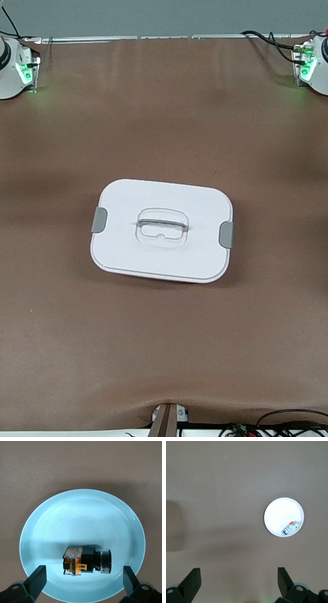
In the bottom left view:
* **the orange switch at x=86, y=561 up/down from approach axis (gripper frame):** 9 mm up
* **fingertip-to-orange switch at x=86, y=561 lateral offset:** 2 mm right
* **camera-to-orange switch at x=86, y=561 distance:** 177 mm
